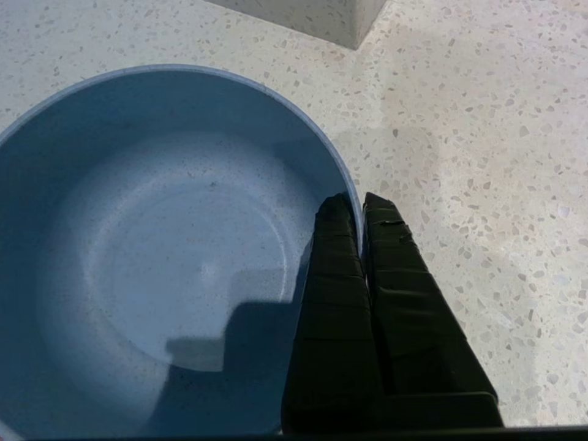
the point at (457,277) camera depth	170 millimetres
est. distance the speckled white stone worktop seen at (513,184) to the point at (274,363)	137 millimetres
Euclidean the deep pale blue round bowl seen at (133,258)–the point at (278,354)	71 millimetres
